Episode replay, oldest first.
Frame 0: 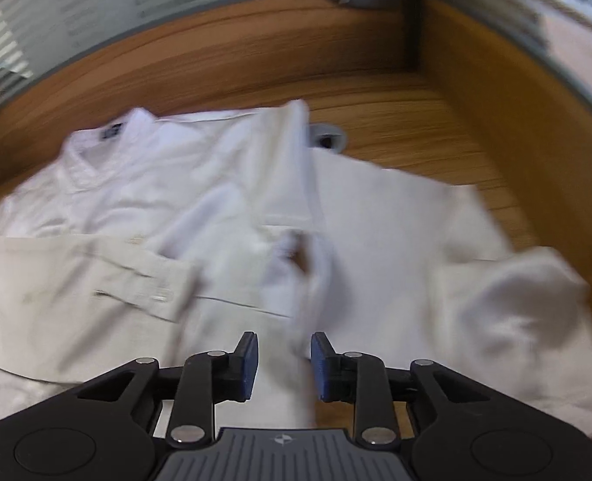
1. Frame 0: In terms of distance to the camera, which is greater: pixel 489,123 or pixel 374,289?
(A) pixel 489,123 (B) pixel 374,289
(A)
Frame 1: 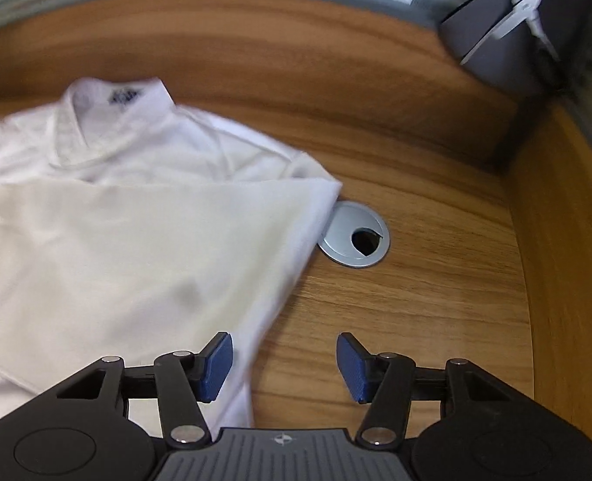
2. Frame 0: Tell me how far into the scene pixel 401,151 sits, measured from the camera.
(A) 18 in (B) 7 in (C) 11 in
(C)
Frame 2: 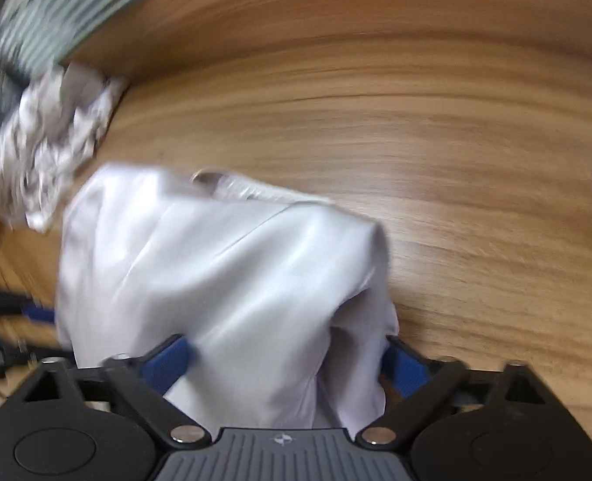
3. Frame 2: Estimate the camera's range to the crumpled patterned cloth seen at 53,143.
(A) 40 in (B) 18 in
(B)
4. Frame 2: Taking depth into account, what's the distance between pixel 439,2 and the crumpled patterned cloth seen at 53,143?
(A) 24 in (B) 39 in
(A)
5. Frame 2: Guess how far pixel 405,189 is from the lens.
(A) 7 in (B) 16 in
(A)
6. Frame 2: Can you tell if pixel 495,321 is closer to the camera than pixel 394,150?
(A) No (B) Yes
(B)
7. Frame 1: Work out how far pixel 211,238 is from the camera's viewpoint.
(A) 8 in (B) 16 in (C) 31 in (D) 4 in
(A)
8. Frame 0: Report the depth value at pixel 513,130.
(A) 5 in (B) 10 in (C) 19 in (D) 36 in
(B)
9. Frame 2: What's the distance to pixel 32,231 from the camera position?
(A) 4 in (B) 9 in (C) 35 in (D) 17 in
(D)
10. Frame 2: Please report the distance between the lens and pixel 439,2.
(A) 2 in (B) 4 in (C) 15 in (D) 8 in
(D)
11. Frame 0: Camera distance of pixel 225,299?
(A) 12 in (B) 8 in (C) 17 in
(B)
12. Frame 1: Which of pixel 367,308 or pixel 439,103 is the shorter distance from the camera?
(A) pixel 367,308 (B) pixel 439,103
(A)
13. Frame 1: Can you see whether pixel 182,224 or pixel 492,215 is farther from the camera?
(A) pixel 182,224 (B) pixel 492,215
(B)
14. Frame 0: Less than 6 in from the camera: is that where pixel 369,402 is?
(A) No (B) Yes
(B)
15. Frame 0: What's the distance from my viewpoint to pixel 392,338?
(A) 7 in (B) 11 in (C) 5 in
(A)
